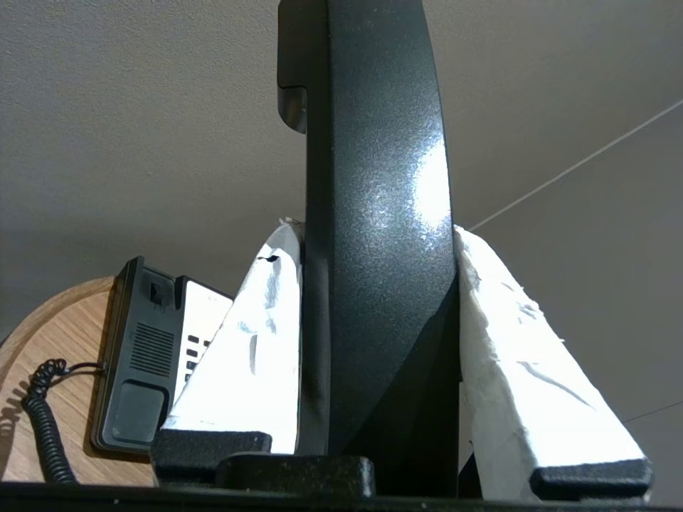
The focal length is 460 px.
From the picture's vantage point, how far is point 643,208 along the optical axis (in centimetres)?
89.8

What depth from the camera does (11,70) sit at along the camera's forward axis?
37.1cm

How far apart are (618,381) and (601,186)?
0.387 m

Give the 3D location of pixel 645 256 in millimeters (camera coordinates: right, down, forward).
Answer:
(579, 1, 882)

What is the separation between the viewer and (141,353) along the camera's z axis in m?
0.489

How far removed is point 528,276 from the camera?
1005 mm

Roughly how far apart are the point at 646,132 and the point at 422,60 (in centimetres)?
99.7

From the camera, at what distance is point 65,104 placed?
41.6 cm

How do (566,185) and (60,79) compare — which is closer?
(60,79)

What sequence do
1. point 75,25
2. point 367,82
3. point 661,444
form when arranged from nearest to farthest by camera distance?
point 367,82, point 75,25, point 661,444

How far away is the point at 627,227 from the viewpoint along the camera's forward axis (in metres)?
0.909

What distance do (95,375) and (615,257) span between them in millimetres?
916

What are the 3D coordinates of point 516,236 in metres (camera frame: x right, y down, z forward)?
(0.390, -0.042, 1.034)

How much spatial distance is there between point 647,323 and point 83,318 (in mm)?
925

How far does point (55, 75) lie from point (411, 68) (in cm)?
38.9

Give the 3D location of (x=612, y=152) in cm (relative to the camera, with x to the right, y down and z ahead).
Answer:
(55.1, -20.9, 94.5)

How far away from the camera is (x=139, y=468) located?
45.8cm

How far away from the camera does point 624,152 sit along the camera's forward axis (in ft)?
3.055

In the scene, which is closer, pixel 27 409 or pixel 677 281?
pixel 27 409

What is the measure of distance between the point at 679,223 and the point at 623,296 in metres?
0.164

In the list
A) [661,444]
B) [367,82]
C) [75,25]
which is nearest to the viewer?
[367,82]

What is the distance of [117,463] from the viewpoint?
1.459ft

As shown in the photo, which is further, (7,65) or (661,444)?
(661,444)
